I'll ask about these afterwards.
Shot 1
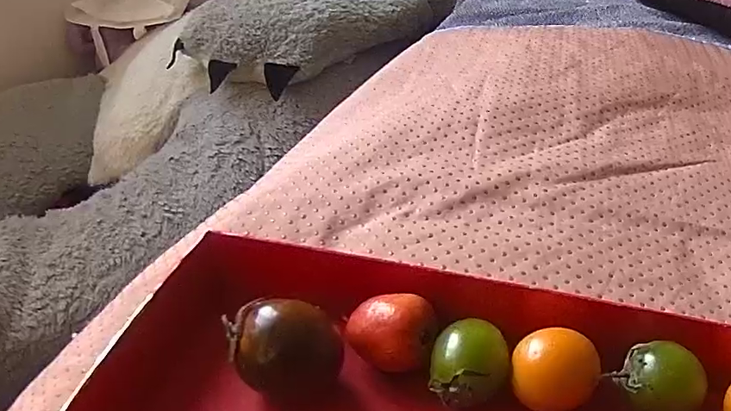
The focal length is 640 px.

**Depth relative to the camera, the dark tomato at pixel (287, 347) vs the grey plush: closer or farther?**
Closer

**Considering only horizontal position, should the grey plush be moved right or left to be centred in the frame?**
Right

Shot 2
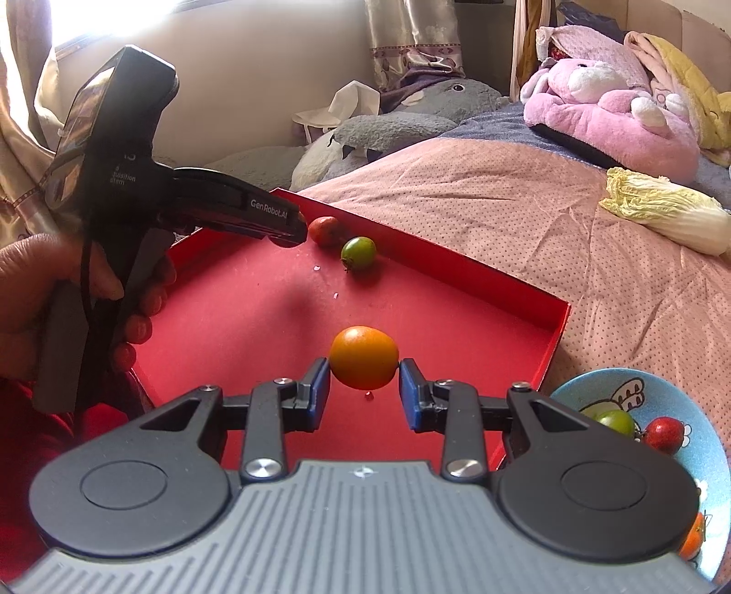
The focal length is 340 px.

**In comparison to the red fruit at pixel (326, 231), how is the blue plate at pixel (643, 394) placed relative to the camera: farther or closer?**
Closer

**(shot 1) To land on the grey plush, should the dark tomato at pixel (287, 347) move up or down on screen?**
Up

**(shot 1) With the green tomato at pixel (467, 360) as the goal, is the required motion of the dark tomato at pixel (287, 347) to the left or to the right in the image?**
Right

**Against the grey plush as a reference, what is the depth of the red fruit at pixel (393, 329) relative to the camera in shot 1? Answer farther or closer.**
Closer

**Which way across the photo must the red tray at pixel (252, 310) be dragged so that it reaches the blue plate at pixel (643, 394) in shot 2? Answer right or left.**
Right

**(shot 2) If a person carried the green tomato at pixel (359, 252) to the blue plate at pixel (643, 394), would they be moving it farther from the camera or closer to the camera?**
Closer

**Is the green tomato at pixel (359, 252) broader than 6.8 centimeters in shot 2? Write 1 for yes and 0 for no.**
0

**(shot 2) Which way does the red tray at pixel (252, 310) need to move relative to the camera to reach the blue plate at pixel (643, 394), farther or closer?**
Closer

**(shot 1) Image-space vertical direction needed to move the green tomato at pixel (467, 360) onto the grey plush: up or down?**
Up

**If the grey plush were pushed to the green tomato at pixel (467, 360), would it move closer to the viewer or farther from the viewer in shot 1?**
Closer

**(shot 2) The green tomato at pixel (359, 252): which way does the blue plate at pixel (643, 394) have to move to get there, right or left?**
Left

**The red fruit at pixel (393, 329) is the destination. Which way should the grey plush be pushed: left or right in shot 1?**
Right

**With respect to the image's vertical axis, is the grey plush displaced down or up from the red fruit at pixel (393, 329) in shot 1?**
Up

